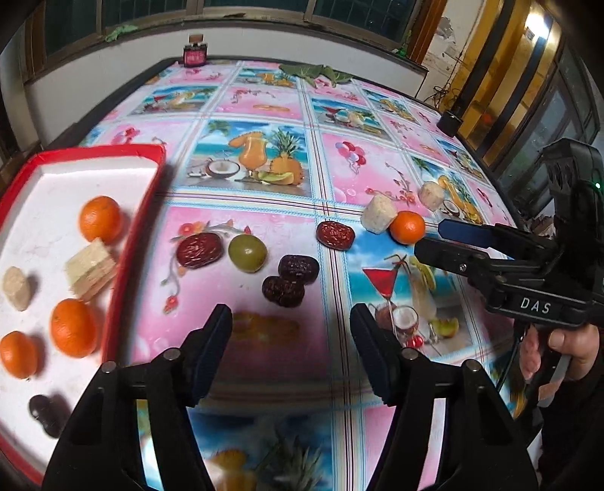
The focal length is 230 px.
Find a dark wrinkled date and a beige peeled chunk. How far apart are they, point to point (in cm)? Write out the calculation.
Dark wrinkled date: at (200, 249), depth ≈ 14.3 cm
Beige peeled chunk: at (378, 215), depth ≈ 18.4 cm
Offset in the image plane ≈ 13.5 cm
Depth offset = 18.4 − 14.3 = 4.1 cm
Straight-line distance = √(offset in the image plane² + depth offset²) = √(13.5² + 4.1²) = 14.1 cm
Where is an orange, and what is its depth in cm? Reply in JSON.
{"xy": [101, 213], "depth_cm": 12.1}
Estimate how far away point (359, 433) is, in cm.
10.8
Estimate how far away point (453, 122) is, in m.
0.421
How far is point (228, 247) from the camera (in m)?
0.165
